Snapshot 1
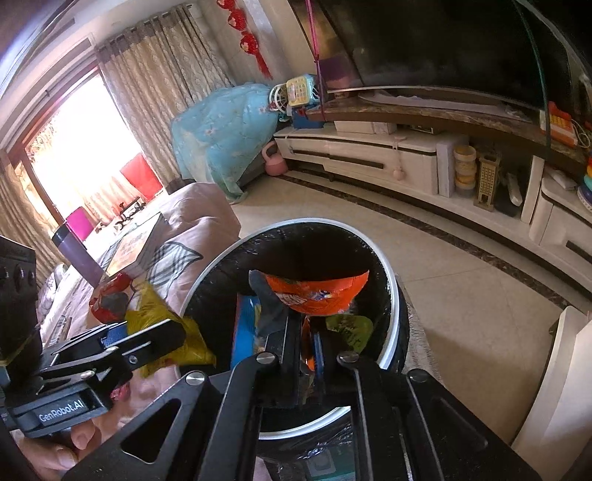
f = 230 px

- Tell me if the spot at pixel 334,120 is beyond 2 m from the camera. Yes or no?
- no
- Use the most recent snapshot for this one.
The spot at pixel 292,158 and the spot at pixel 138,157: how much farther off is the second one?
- That's about 1.10 m.
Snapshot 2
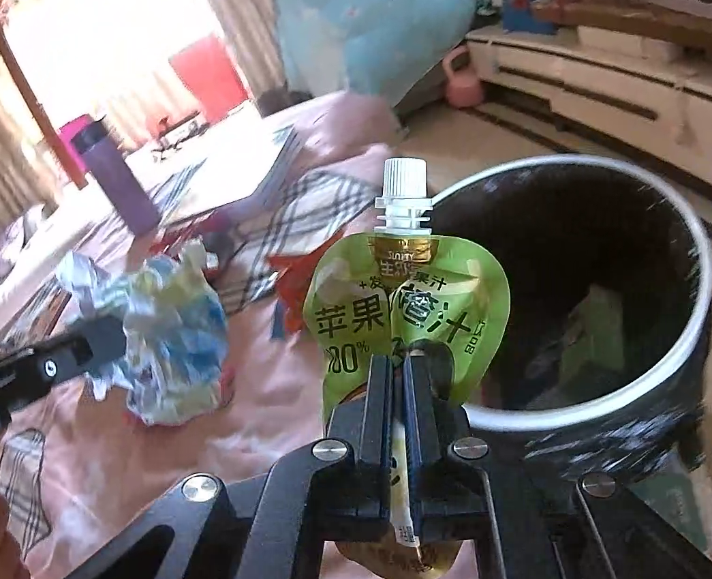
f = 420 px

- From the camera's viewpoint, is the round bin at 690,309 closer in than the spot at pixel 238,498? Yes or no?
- no
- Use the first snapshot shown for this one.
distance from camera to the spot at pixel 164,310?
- About 0.13 m from the camera.
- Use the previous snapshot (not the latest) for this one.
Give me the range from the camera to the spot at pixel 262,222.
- It's 1.25 m away.
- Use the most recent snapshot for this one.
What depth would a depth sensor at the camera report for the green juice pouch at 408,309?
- Its depth is about 0.14 m.
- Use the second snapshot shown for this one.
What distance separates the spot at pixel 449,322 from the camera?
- The spot at pixel 449,322 sits about 0.13 m away.
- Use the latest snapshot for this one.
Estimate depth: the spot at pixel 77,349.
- Maybe 0.14 m.
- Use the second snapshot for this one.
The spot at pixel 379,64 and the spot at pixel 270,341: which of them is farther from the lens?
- The spot at pixel 379,64 lies farther out.
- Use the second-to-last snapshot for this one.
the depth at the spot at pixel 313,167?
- Depth: 1.37 m.
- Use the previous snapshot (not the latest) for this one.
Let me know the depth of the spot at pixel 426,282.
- That's 0.66 m.
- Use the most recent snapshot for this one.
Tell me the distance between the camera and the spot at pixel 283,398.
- About 0.26 m.
